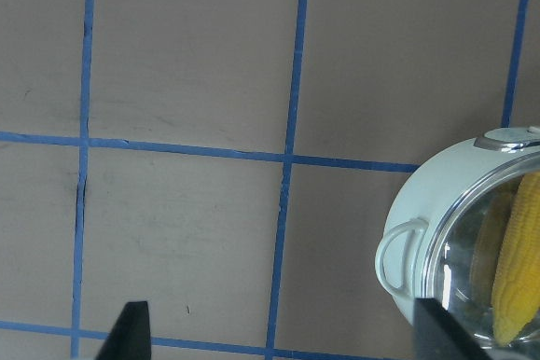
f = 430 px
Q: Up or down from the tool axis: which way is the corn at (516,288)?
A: down
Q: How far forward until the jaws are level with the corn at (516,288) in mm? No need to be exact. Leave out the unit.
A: 248
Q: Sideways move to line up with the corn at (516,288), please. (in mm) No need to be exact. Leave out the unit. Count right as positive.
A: 252
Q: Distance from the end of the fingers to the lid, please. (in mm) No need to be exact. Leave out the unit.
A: 405
